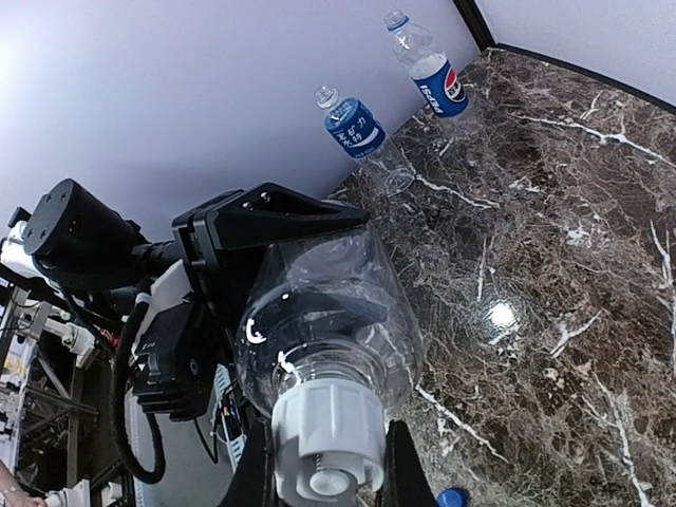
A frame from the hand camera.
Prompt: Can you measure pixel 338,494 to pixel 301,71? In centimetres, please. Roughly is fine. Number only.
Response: 62

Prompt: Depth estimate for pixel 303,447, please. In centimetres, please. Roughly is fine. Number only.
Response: 7

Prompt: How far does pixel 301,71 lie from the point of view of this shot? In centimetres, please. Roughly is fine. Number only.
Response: 57

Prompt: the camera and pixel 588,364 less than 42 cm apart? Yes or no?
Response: yes

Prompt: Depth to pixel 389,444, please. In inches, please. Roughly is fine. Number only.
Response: 3

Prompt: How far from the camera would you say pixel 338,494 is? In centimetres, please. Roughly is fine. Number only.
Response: 8

